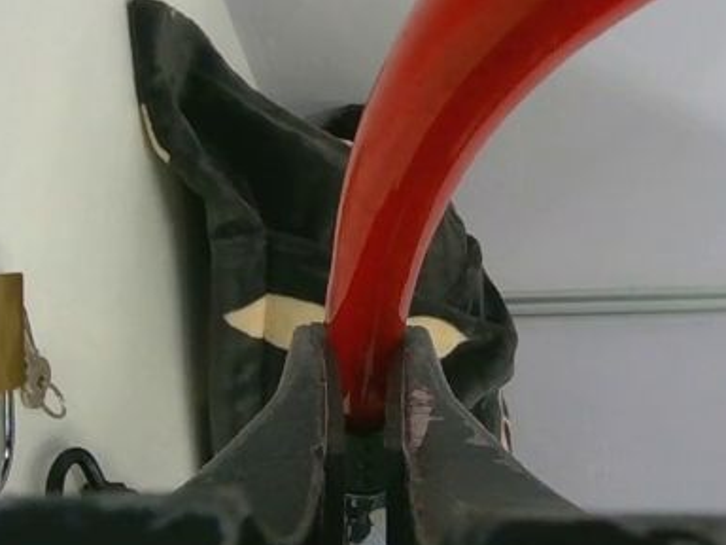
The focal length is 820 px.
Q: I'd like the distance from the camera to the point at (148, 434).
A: around 51.3 cm
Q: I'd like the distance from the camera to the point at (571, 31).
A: around 7.7 cm
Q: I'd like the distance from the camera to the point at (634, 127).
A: around 80.8 cm
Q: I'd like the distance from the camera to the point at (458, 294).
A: around 63.2 cm
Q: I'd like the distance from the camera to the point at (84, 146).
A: around 44.5 cm
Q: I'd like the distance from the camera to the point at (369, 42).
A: around 73.7 cm
